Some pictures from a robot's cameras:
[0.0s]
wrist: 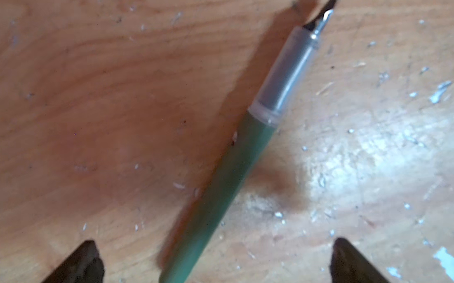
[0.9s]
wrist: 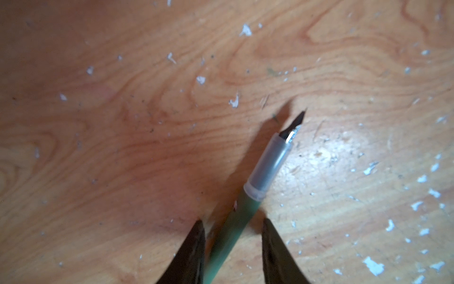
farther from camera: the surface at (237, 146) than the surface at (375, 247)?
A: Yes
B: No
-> B
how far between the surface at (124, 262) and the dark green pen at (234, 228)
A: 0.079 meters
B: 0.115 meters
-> A
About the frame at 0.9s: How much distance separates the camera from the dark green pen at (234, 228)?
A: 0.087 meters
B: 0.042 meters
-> A
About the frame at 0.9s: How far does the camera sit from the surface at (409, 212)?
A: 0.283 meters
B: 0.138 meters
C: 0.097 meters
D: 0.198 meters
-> C
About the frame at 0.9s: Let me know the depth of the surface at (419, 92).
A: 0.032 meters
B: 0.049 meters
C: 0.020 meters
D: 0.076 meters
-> D
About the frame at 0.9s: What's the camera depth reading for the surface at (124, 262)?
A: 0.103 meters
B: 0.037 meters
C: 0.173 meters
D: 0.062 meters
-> A
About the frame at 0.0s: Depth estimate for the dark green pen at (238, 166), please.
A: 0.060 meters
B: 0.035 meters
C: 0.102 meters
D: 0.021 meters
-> C
